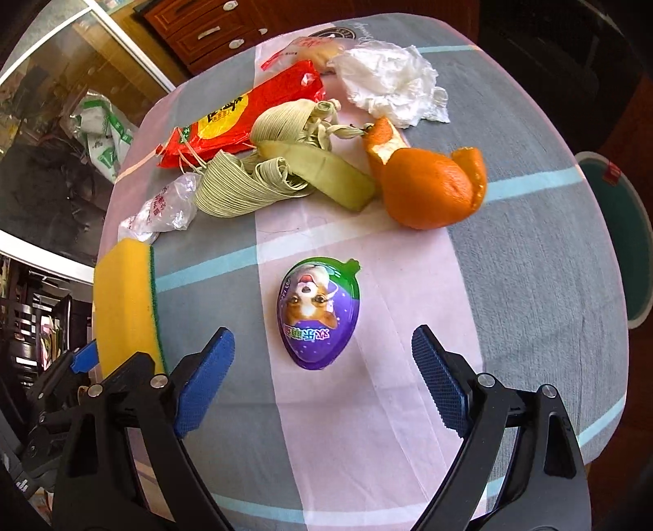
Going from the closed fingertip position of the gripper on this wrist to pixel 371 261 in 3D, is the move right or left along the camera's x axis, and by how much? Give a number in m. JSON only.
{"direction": "right", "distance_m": 0.030}

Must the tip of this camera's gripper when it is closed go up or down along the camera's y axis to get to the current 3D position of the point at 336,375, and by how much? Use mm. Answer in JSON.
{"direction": "down", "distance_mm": 32}

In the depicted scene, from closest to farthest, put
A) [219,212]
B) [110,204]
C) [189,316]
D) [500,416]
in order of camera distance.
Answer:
[500,416] < [219,212] < [189,316] < [110,204]

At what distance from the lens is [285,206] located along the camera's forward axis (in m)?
0.186

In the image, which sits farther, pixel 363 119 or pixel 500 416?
pixel 363 119

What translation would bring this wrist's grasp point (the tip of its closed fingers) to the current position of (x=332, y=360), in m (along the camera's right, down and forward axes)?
(0.005, 0.023, 0.015)

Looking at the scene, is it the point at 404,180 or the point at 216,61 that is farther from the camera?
the point at 216,61

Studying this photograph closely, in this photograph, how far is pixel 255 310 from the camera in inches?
6.67

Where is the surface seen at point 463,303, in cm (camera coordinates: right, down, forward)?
(8.5, 2.5, 13.3)

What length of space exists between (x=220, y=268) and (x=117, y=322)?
9.3 centimetres

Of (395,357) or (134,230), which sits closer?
(395,357)

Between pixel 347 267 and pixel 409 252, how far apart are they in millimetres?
40

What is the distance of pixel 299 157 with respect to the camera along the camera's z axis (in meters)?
0.159

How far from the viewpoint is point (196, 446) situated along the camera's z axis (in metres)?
0.151

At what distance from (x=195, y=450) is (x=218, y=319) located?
0.125 m

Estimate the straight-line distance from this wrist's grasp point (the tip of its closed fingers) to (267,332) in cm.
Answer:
5.2

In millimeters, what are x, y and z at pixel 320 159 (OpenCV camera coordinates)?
(-2, -70, 161)

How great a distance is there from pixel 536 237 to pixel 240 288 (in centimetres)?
21.8

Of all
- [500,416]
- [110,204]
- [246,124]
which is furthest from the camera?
[110,204]

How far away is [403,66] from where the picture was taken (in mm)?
162

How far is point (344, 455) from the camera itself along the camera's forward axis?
0.126 metres

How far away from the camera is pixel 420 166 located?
0.396ft

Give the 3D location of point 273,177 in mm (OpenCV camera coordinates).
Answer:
(-31, -53, 148)

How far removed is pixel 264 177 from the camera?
0.151 meters

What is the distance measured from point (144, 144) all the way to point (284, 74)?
280 mm

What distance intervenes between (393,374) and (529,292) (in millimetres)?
104

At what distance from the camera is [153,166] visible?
10.57 inches
